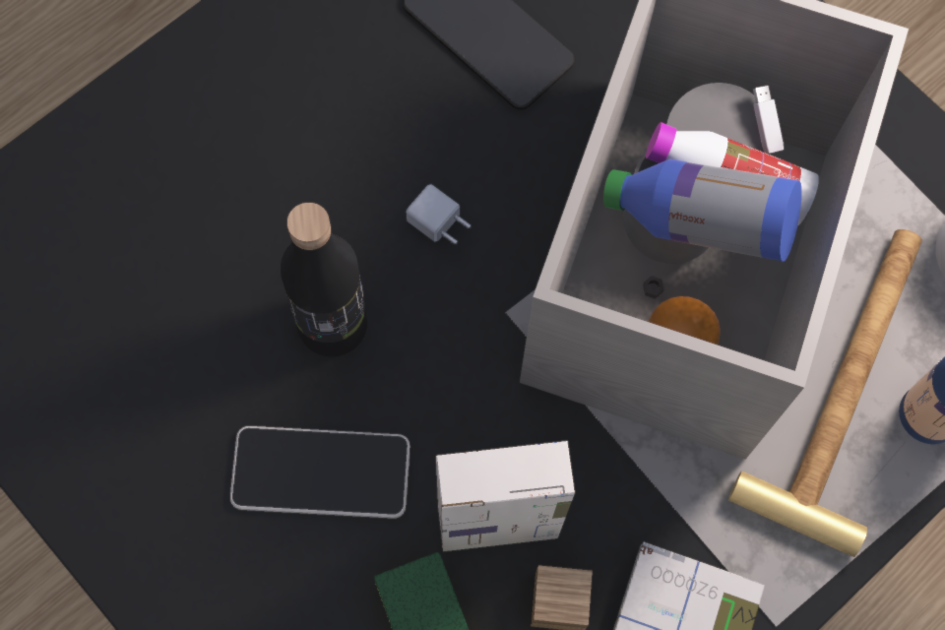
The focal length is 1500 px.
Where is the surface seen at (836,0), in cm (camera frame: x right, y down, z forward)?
(57.6, -49.8, 237.0)

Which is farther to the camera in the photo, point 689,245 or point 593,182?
point 689,245

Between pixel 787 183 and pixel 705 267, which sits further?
pixel 705 267

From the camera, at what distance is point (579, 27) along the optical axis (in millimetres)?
1384

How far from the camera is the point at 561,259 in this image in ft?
3.582

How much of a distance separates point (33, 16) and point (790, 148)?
1429 millimetres

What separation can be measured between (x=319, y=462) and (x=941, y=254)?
22.25 inches

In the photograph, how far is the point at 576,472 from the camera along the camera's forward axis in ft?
4.100

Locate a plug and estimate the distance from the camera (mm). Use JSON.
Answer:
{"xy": [434, 214], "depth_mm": 1294}

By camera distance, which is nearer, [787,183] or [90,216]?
[787,183]

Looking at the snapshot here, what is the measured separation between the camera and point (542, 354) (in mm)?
1179

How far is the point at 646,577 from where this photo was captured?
1.196 m

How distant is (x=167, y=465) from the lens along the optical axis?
1247mm

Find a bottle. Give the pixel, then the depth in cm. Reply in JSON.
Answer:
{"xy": [711, 206], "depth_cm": 110.5}

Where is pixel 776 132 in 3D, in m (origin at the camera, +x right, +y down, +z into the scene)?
(0.244, -0.147, 1.201)

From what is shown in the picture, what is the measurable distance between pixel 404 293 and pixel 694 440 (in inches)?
10.95

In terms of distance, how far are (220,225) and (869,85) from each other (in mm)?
562

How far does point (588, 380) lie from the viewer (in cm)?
120.0

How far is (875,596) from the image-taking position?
2070 millimetres
